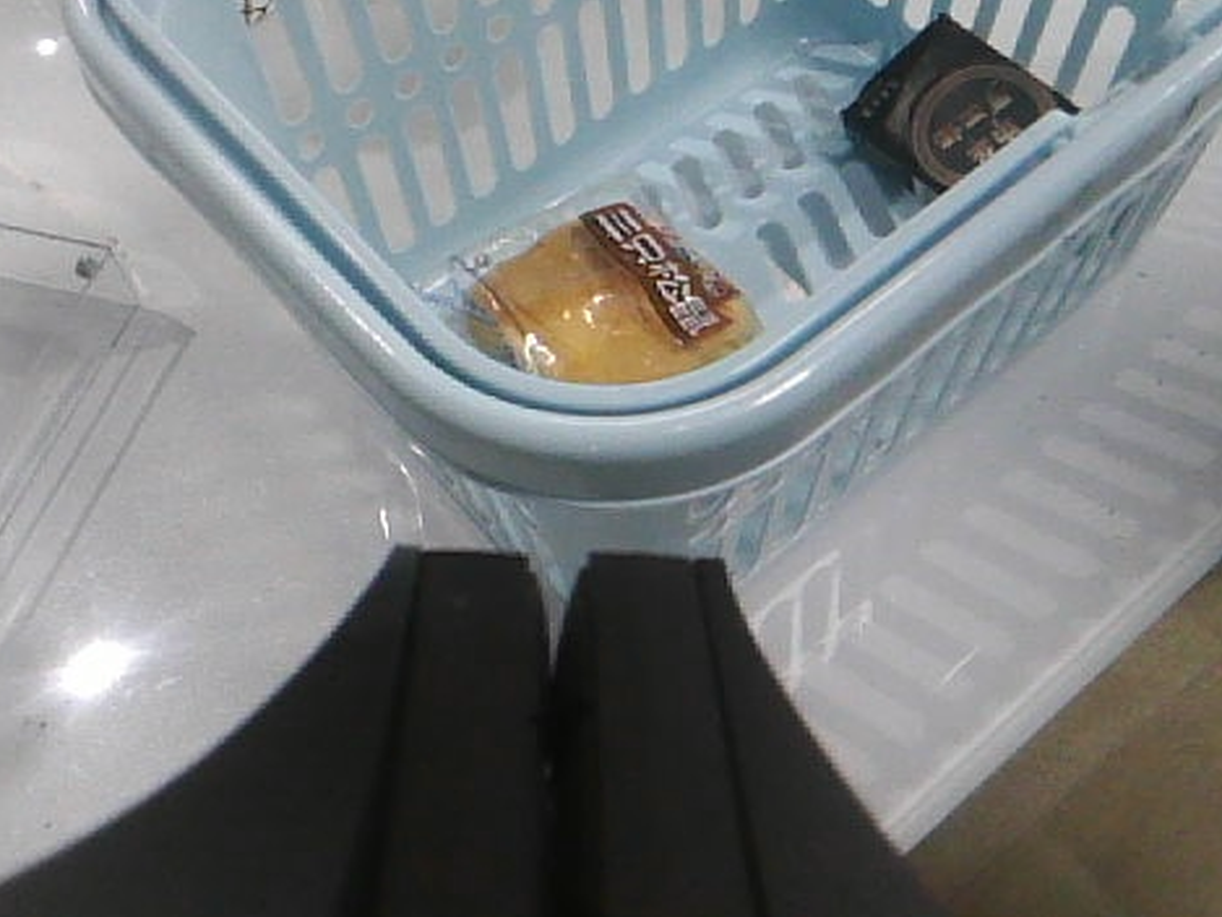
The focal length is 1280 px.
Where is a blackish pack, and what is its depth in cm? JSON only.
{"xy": [957, 105], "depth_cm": 46.2}
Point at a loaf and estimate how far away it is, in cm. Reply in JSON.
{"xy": [611, 298], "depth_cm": 40.2}
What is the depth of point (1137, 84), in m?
0.271
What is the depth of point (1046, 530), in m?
0.408
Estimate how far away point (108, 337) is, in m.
0.484
